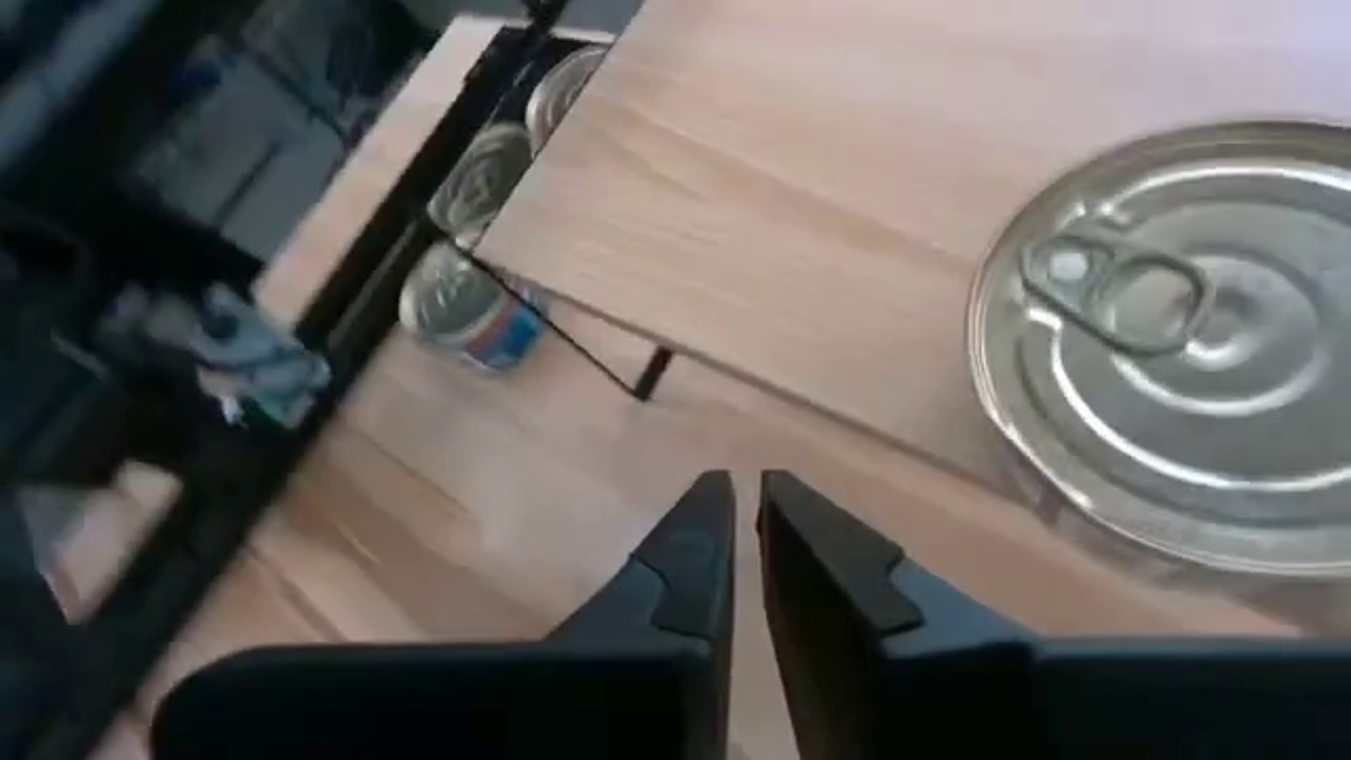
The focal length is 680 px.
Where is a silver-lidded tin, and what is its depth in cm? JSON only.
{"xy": [1162, 309], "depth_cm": 15.8}
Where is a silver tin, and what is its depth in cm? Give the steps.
Pixel: (486, 176)
Endpoints: (447, 231), (518, 126)
Size in the image = √((518 - 447)² + (231 - 126)²) = 127 px
Actual size ≈ 9.6 cm
Depth = focal length · actual size / size in the image = 680 · 9.6 / 127 = 51.4 cm
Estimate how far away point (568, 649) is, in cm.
3.5
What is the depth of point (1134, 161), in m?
0.169
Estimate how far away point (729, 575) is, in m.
0.073
